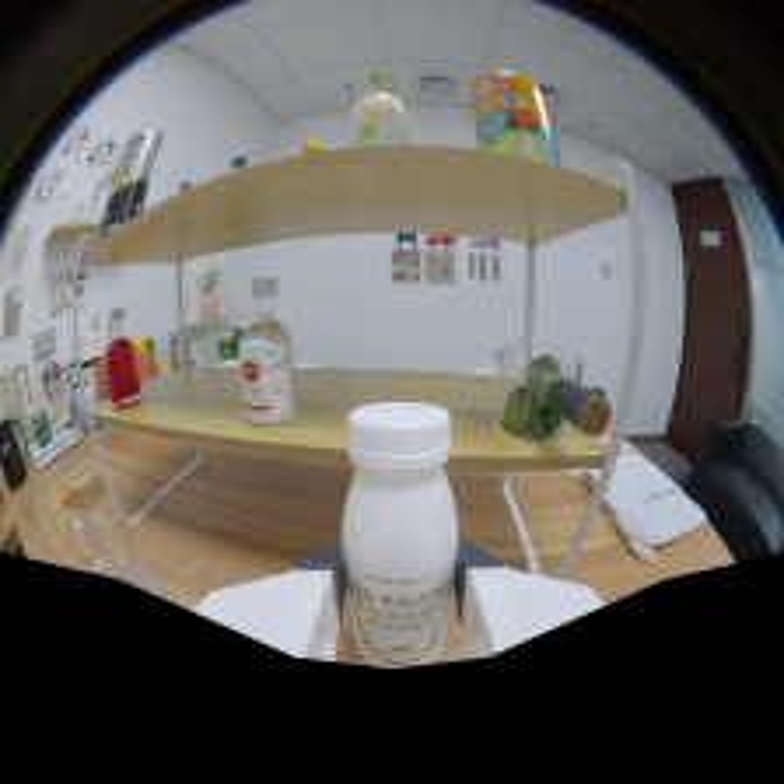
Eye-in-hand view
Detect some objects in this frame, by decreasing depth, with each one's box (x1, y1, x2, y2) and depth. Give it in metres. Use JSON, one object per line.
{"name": "clear glass bottle", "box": [168, 329, 192, 368], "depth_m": 0.367}
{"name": "clear glass bottle", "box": [238, 276, 298, 427], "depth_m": 0.178}
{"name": "glass pitcher", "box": [494, 343, 584, 441], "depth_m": 0.174}
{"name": "wooden two-tier shelf", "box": [84, 147, 626, 472], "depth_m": 0.169}

